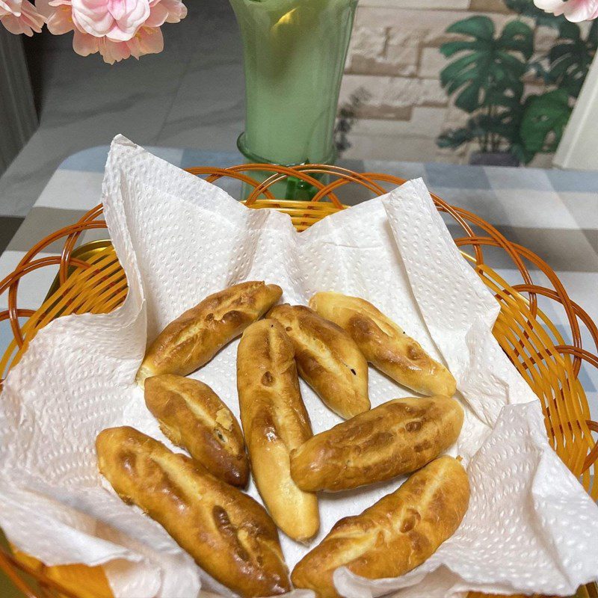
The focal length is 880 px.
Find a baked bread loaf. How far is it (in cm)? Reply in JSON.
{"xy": [274, 425], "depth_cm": 45.8}
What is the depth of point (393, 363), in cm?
49.2
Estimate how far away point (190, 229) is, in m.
0.511
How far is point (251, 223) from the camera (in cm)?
51.9
